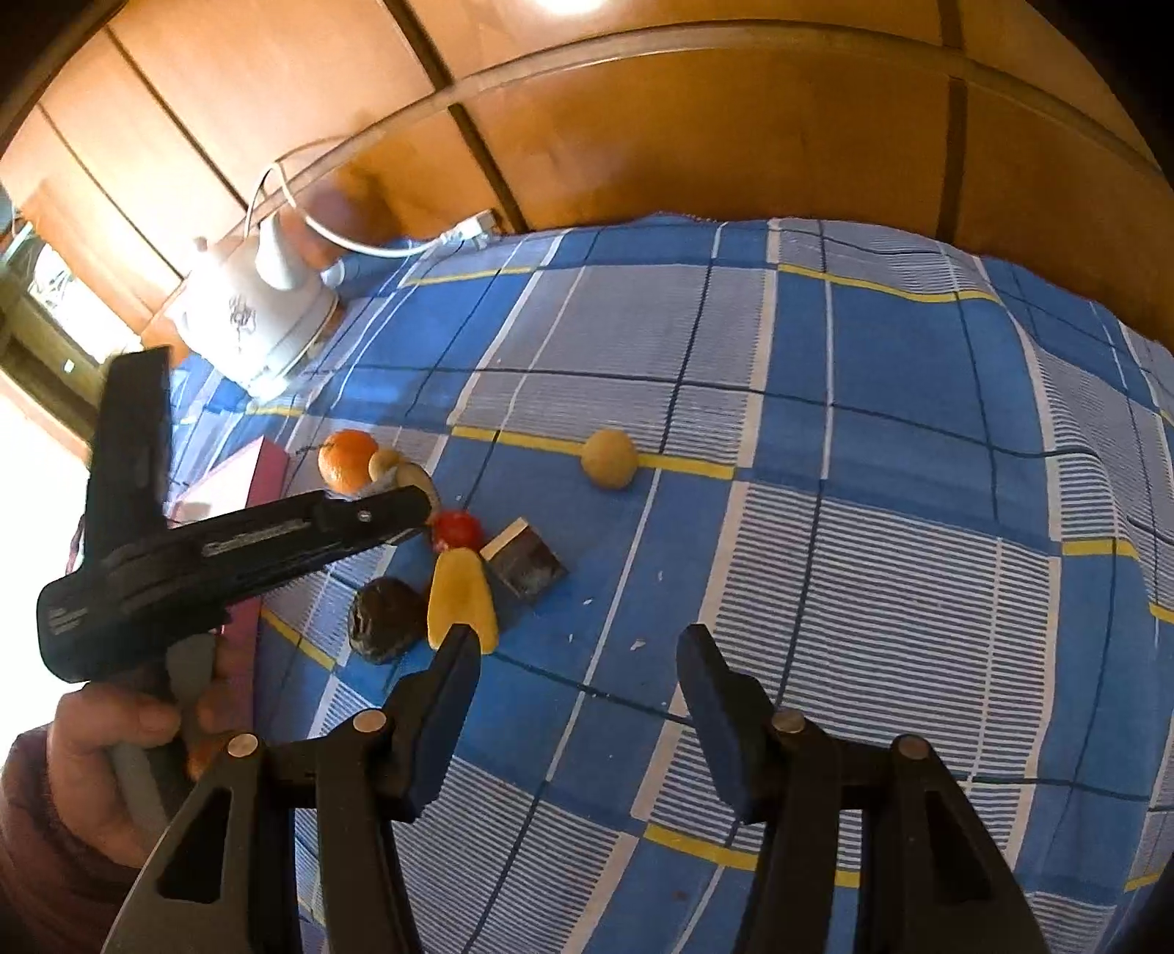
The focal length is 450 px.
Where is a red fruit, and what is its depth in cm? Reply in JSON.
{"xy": [454, 528], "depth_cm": 21.0}
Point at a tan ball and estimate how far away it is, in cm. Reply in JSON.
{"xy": [609, 459], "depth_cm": 20.4}
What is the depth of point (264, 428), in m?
0.363
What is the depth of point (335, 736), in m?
0.068
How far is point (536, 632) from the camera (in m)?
0.195
